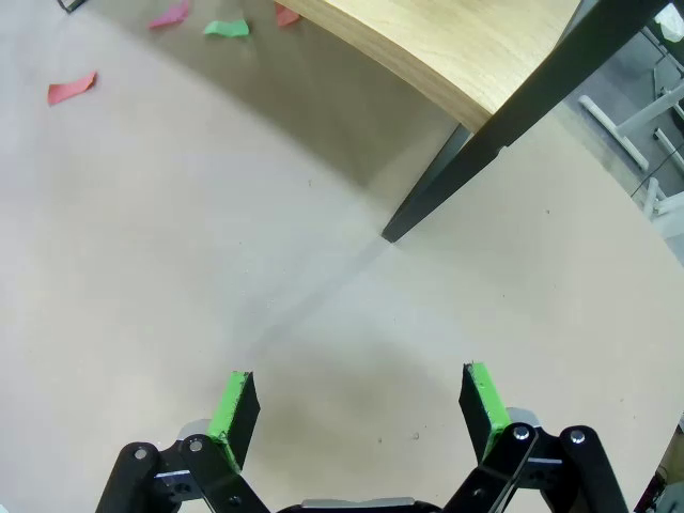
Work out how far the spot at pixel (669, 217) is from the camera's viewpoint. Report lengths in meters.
1.093 meters
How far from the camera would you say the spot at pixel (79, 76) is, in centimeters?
25.4 centimeters
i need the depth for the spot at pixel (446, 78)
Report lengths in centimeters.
10.8 centimeters
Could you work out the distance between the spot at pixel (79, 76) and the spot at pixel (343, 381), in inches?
13.3 inches
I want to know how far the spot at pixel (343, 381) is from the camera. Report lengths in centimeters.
24.9 centimeters
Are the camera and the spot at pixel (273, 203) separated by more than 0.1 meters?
yes
